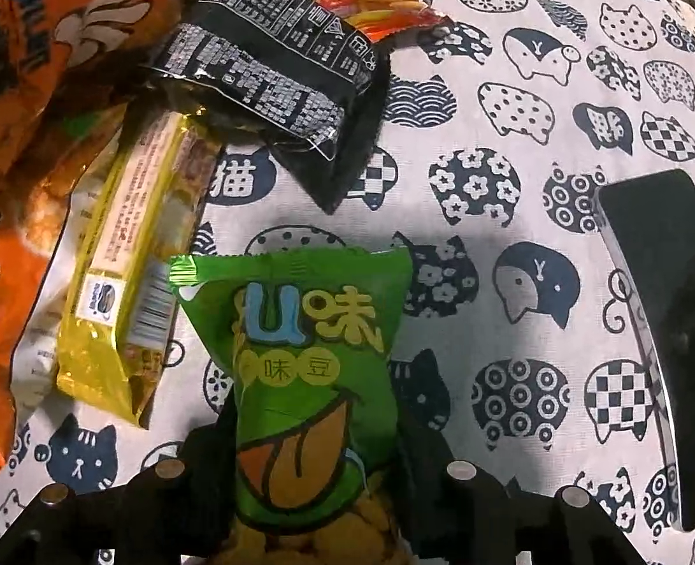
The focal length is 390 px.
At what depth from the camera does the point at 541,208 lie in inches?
6.04

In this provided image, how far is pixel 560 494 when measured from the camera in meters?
0.070

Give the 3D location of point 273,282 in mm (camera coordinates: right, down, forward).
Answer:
(-20, 0, 104)

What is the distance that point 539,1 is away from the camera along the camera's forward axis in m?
0.173

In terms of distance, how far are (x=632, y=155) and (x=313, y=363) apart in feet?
0.609

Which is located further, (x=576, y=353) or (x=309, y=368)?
(x=576, y=353)

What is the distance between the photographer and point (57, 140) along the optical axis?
0.108 m

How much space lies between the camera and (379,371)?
98 mm

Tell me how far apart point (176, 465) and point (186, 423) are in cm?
5.8

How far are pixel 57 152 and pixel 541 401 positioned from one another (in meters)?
0.202

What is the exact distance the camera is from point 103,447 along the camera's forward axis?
122 millimetres

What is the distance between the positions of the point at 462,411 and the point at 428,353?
2.5cm

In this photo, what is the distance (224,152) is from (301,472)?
5.72 inches

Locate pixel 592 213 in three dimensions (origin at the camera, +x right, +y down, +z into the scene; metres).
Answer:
(0.111, -0.031, 0.151)

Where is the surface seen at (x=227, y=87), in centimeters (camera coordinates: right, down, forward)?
(-4.1, -6.9, 12.2)

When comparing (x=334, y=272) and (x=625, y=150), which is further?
(x=625, y=150)

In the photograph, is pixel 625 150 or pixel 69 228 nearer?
pixel 69 228

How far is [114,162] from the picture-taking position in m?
0.132

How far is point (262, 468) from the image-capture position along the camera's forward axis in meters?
0.078

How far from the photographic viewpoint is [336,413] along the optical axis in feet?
0.288

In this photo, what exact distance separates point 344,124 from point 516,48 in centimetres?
12.0

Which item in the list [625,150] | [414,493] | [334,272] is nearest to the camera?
[414,493]

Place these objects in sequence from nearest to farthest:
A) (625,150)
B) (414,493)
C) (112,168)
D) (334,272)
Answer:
(414,493)
(334,272)
(112,168)
(625,150)
